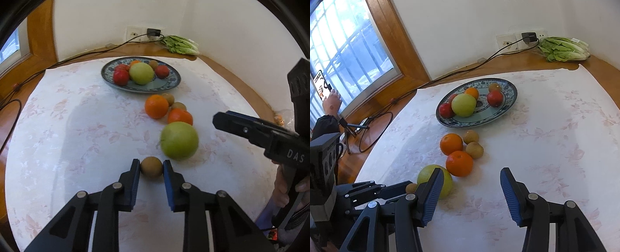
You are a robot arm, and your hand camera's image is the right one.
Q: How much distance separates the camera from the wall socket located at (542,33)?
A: 0.45 m.
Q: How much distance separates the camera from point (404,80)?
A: 0.54 m.
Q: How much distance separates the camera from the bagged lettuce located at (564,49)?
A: 0.31 m.
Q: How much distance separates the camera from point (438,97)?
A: 0.40 m.
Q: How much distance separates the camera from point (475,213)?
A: 0.13 m.
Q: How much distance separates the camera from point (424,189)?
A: 0.08 m.
